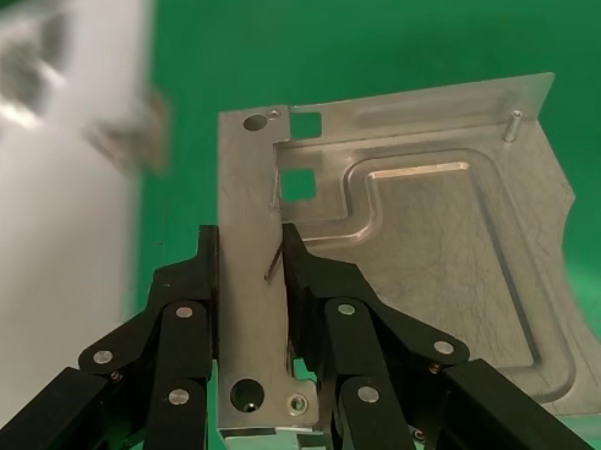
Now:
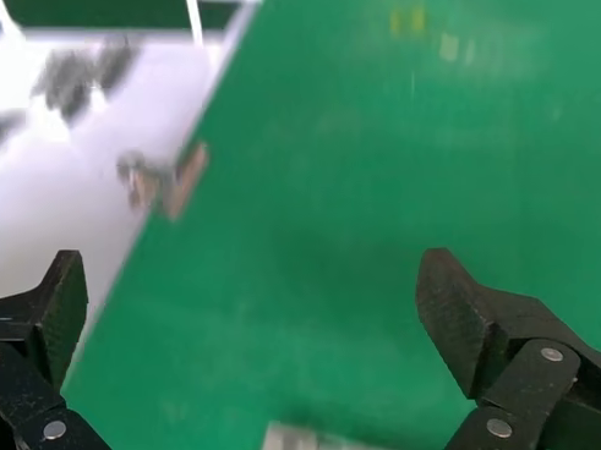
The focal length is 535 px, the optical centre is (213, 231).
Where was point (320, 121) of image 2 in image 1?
[262, 16]
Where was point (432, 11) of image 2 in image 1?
out of view
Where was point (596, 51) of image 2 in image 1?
out of view
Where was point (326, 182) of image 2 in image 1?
[288, 75]
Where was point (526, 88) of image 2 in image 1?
out of view
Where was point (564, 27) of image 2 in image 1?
out of view
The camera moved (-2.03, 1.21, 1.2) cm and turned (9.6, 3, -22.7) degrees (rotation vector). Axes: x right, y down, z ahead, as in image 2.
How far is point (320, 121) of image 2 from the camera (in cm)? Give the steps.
Same point in image 1: (262, 16)
Lens distortion: small
Corrected for the turn = (262, 16) rotated by (-9.6, -3, 22.7) degrees = (291, 141)
Parallax in x = 291 - 320 = -29 px
Pixels from centre = 291 - 213 = 78 px
Depth = (focal length * move right - pixels from centre * move ahead) / parallax = (535 * (-2.03) - 78 * 1.2) / (-29) = (-1086.05 - 93.6) / (-29) = -1179.65 / (-29) = 40.7 cm
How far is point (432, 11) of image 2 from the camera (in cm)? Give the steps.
Same point in image 1: out of view, so can't triangulate
Depth ≈ 47.1 cm
